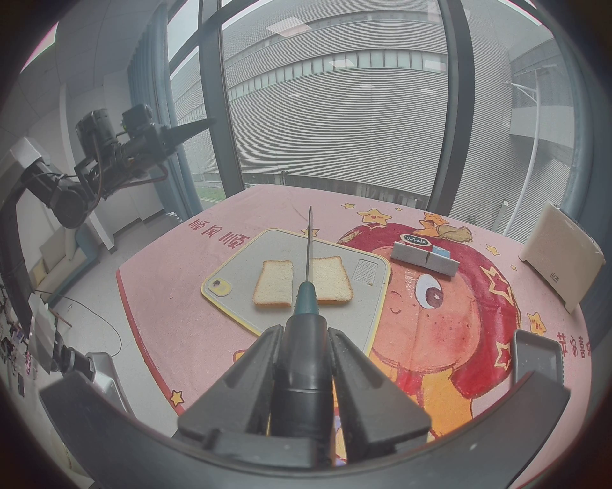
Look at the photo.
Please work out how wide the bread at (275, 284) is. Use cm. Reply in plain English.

About 5.0 centimetres, judging by the image.

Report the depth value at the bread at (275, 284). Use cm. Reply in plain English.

Estimated at 22.6 centimetres.

